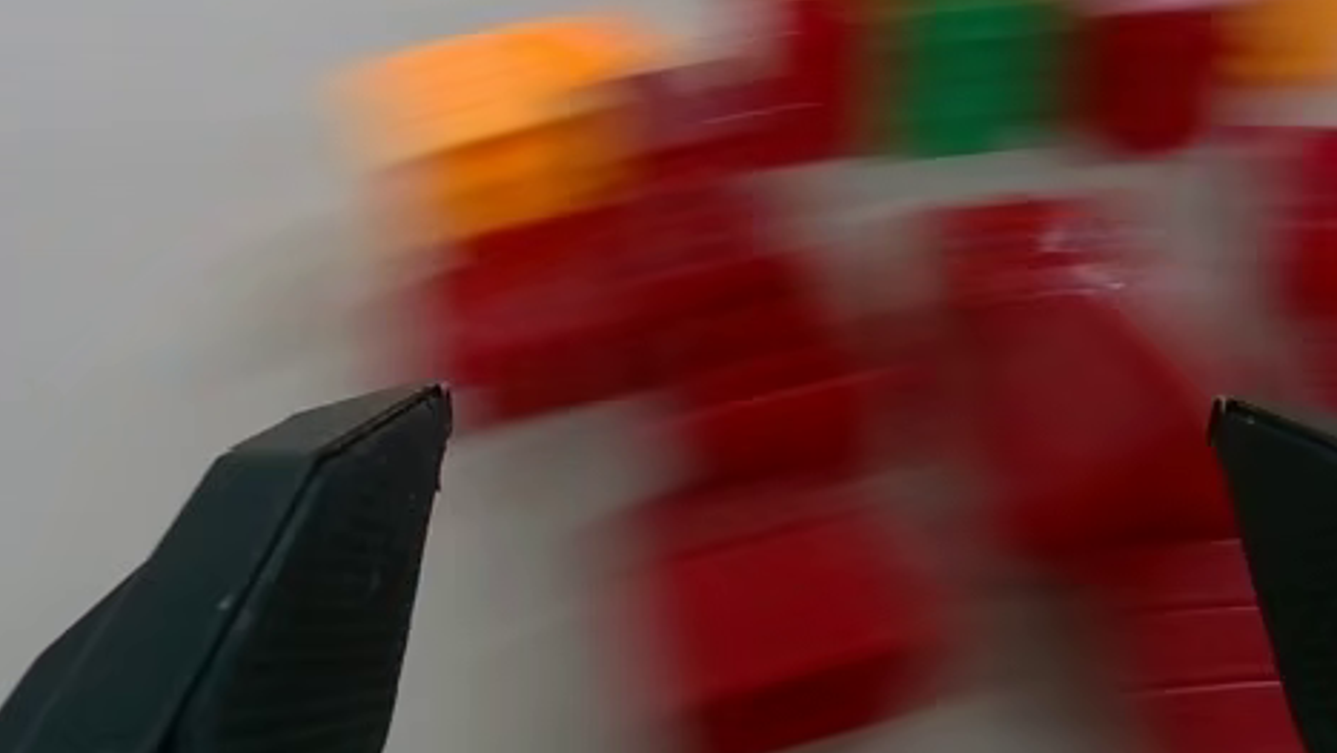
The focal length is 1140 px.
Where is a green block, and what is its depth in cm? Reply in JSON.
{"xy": [971, 27], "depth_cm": 20.2}
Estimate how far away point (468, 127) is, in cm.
17.1
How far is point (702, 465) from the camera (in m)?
0.14
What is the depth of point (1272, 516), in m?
0.09
